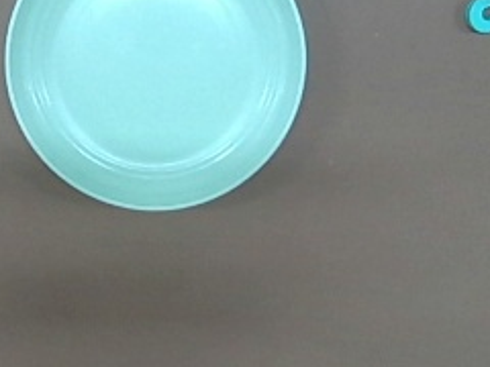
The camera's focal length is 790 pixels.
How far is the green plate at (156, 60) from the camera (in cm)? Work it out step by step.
Actual size ~ 19.7 cm
Edge pixels: (5, 60), (305, 60)
Size in pixels = 305 - 5 = 300 px
Distance = focal length * actual size / size in pixels = 790 * 19.7 / 300 = 51.9 cm
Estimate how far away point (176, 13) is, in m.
0.530
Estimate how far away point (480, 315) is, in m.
0.590
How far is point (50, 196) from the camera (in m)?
0.568
